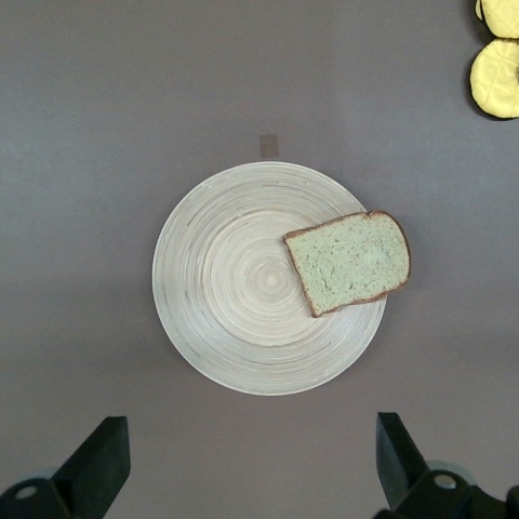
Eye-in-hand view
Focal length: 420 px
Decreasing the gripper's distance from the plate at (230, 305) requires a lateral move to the left.
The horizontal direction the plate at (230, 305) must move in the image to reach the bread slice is right.
